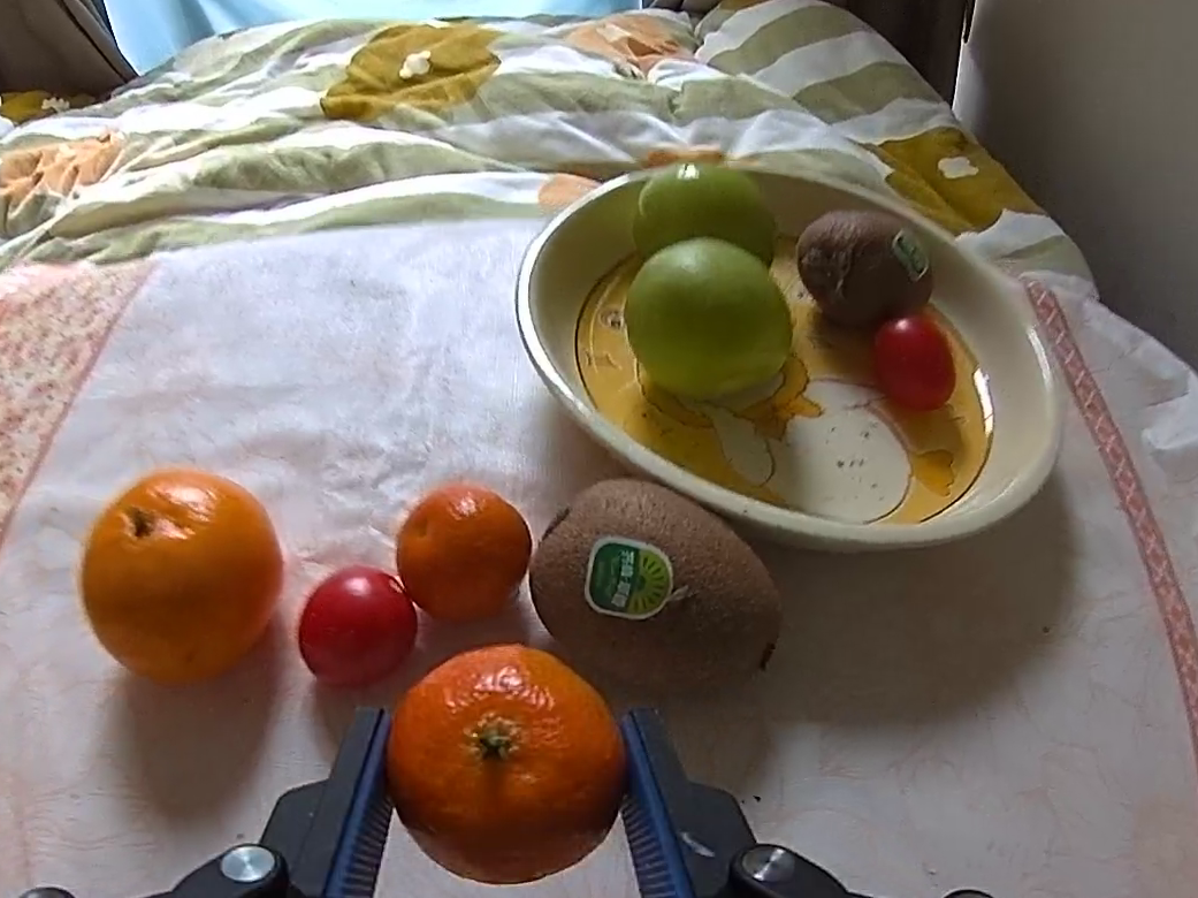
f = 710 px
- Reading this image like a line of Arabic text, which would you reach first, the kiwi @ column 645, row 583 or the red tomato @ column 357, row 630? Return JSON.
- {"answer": "the kiwi"}
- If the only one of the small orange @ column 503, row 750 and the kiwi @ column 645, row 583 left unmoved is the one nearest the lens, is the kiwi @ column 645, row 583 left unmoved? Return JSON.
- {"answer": "no"}
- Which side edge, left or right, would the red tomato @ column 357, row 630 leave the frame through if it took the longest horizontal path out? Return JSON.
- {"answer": "right"}
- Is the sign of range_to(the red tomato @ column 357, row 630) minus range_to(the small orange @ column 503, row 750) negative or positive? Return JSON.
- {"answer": "positive"}
